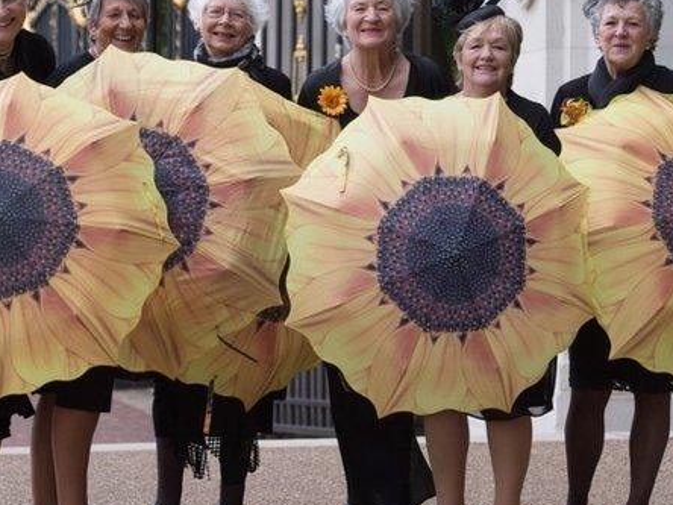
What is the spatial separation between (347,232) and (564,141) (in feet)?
2.99

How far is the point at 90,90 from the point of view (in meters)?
8.69

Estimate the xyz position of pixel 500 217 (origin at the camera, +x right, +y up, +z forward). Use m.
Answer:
(0.43, 0.09, 8.30)

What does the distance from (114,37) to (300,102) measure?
24.4 inches

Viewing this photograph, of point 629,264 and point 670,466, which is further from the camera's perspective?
point 670,466

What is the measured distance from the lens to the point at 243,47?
9841 mm

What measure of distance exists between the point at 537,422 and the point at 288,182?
5616mm

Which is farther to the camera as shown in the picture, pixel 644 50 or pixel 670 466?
pixel 670 466

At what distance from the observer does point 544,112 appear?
366 inches

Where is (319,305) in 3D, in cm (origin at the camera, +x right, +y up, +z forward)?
(-5, -14, 818)

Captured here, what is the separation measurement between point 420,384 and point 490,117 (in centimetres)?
75

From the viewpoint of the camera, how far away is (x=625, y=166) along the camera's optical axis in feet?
28.5

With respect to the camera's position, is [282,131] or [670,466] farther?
[670,466]

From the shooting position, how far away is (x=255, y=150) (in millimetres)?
8682

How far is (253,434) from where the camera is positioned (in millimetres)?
9932

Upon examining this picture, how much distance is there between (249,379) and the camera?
356 inches

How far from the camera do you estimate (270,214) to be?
8.65 m

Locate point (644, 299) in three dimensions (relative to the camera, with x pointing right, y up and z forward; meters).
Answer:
(0.83, -0.13, 8.47)

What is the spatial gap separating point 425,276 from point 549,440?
539 cm

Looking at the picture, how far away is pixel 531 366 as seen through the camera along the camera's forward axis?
829 centimetres

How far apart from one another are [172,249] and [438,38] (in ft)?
66.9
